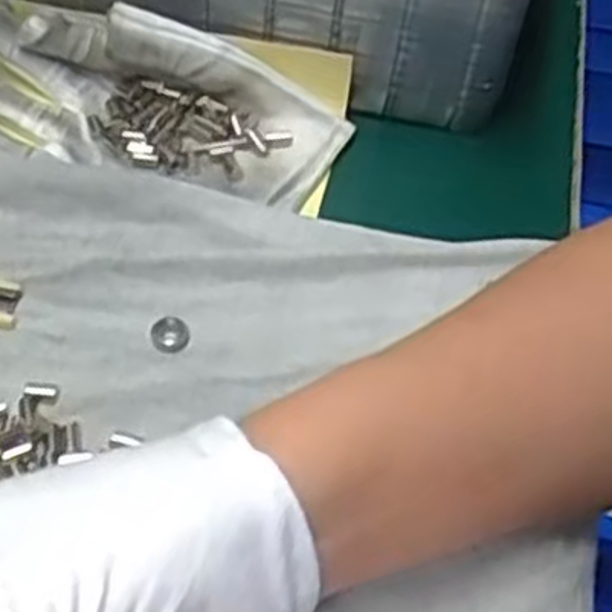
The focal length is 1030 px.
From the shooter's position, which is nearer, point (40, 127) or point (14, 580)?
point (14, 580)

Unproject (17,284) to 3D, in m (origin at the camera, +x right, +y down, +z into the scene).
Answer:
(-0.107, -0.008, 0.376)

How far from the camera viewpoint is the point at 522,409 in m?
0.299

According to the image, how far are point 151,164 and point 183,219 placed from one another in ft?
0.129

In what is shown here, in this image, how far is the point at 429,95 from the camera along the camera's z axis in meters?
0.435

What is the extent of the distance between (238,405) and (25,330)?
8.2cm

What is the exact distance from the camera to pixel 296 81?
1.420 feet

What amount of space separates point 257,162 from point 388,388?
165mm

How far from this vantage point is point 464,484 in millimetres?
293

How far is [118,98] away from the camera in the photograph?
1.424 ft

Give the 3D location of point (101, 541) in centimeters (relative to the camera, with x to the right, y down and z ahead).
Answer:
(-4.5, 5.1, 22.9)

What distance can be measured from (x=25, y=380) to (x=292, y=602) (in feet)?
0.454

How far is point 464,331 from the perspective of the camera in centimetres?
30.7

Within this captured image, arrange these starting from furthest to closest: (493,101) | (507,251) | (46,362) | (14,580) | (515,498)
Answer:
(493,101), (507,251), (46,362), (515,498), (14,580)

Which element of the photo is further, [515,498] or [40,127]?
[40,127]

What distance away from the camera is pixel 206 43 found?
419 millimetres

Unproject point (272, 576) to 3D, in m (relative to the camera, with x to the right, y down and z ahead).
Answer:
(-0.008, 0.064, 0.254)

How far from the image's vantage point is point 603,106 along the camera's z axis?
3.816 ft

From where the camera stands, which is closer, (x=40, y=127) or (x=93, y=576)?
(x=93, y=576)

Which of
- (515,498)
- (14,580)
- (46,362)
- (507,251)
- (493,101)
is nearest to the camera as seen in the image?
(14,580)

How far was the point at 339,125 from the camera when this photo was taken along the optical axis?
43.7 centimetres

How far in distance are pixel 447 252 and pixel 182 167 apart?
0.367 feet
